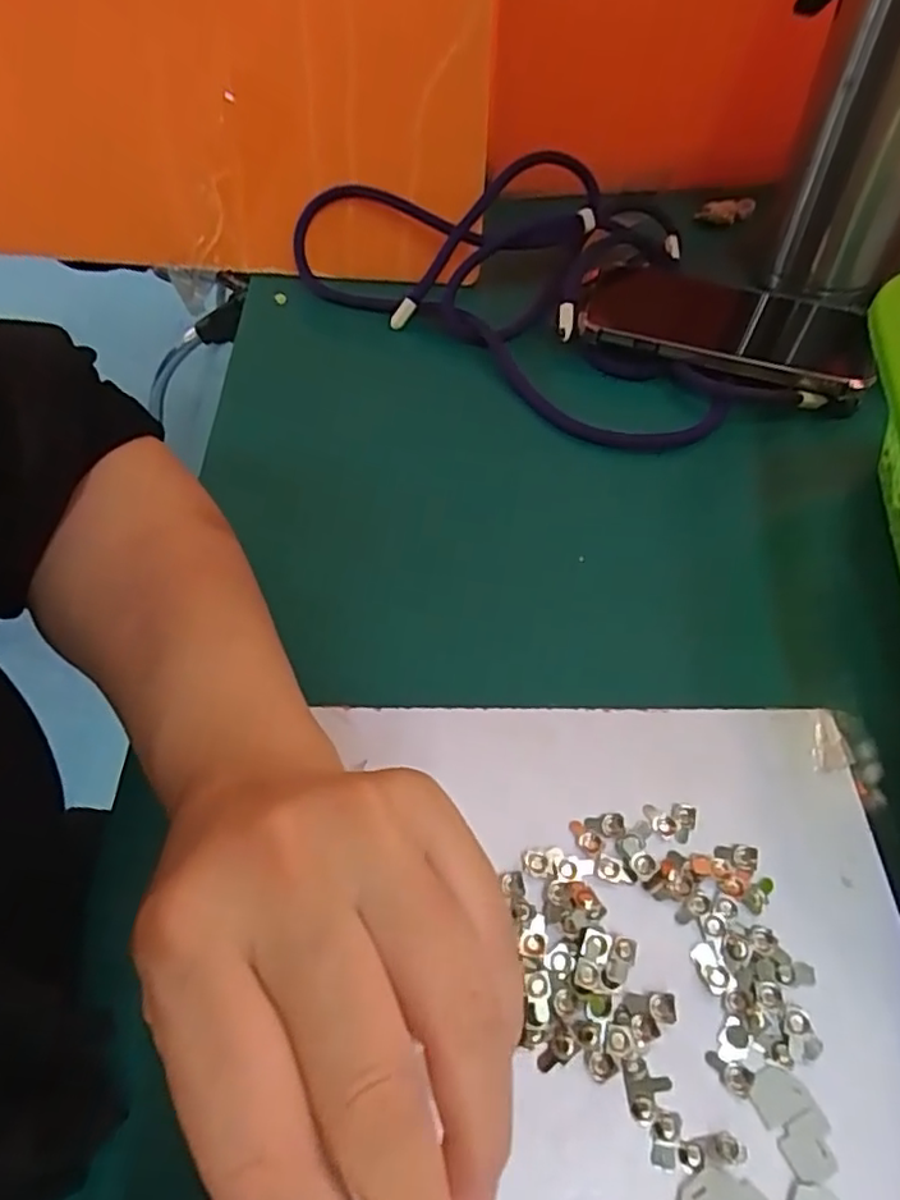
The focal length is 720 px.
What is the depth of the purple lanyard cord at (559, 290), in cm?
44.7
